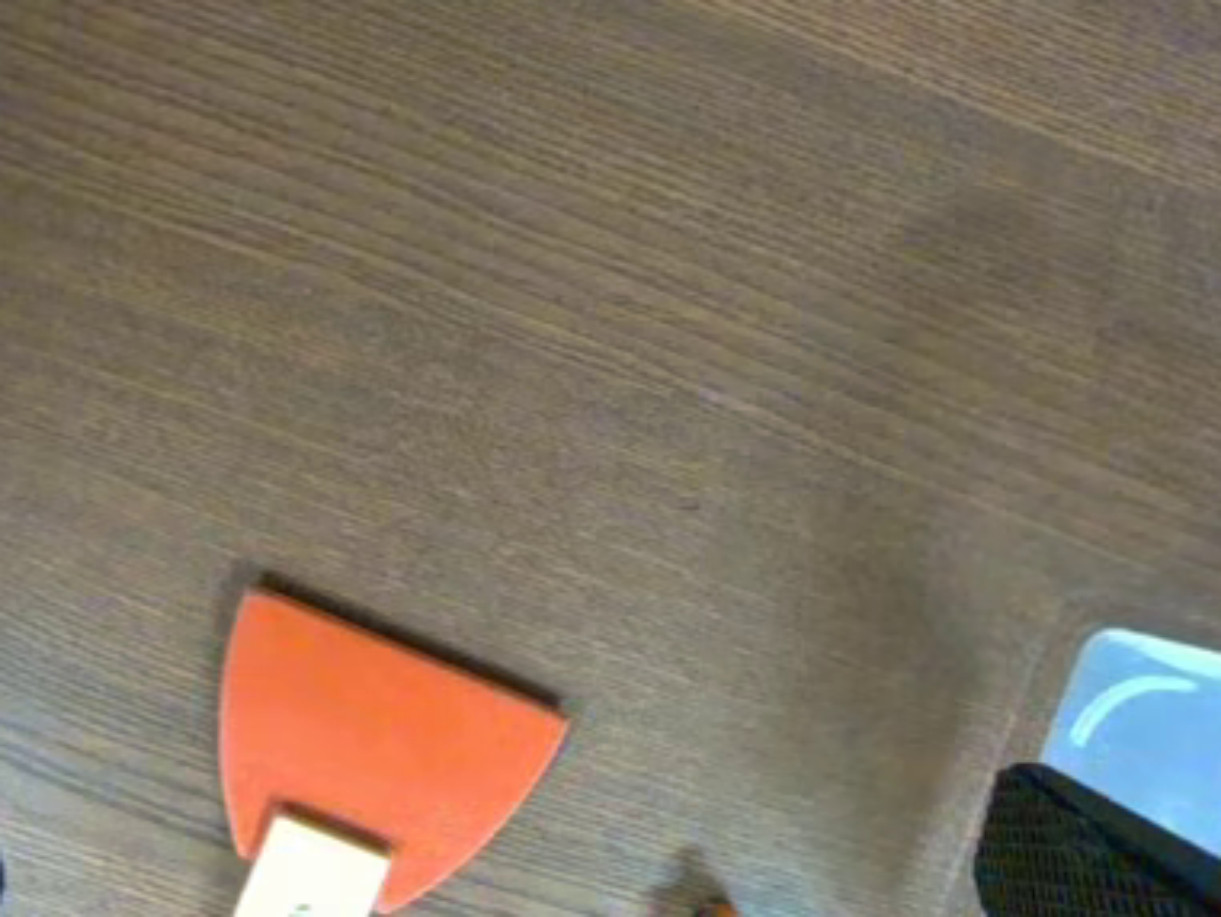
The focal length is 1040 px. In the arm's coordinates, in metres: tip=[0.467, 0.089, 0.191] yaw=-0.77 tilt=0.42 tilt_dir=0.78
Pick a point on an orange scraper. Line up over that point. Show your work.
Orange scraper: at (389, 755)
Going straight down, the gripper lands at: (488, 551)
Gap right in the picture: about -0.028 m
Gap up in the picture: about -0.058 m
Picture right, in the arm's axes = (cos(yaw), sin(yaw)) = (cos(-0.77), sin(-0.77)) = (0.718, -0.696)
Picture up, in the arm's axes = (-sin(yaw), cos(yaw)) = (0.696, 0.718)
Move = gap right * picture right + gap up * picture up = -0.028 * (0.718, -0.696) + (-0.058) * (0.696, 0.718) = (-0.060, -0.022) m
Target = tip + move = (0.467, 0.089) + (-0.060, -0.022) = (0.407, 0.067) m
Distance to move = sqrt((-0.060)^2 + (-0.022)^2) = 0.064 m
Lined up before the move (within 0.02 m)? 0.064 >= 0.02, so no
